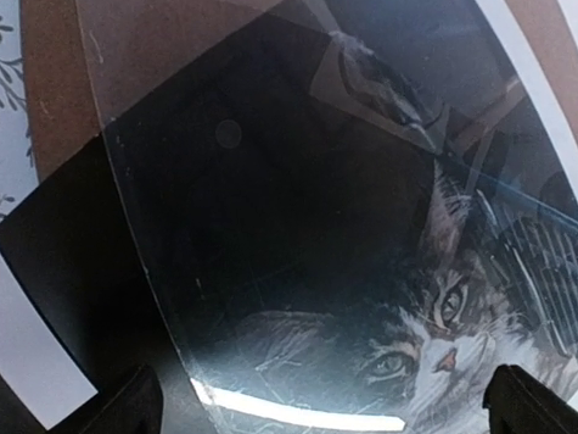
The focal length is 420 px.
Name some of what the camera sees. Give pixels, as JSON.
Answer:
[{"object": "scratched clear pane", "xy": [303, 300]}]

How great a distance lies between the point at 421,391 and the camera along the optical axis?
0.498ft

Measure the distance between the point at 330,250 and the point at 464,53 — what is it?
93mm

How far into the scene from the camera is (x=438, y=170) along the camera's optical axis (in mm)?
143

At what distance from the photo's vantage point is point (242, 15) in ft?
0.387

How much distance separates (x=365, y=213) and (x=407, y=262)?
25 mm

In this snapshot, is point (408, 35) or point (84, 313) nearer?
point (84, 313)

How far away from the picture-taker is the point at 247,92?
0.121m

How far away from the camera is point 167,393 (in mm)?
123

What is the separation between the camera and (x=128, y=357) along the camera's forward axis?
118 millimetres

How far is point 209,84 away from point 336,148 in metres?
0.045

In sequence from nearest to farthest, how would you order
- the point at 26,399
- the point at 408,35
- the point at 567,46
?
the point at 26,399, the point at 408,35, the point at 567,46

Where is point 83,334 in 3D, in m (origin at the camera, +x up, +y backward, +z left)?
(-0.036, -0.113, 0.063)

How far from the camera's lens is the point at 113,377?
11.7cm

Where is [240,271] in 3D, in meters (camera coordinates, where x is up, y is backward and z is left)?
(-0.017, -0.126, 0.015)

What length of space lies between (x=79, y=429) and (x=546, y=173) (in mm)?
193

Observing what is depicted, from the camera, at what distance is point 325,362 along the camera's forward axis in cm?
13.8

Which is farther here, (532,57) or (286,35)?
(532,57)
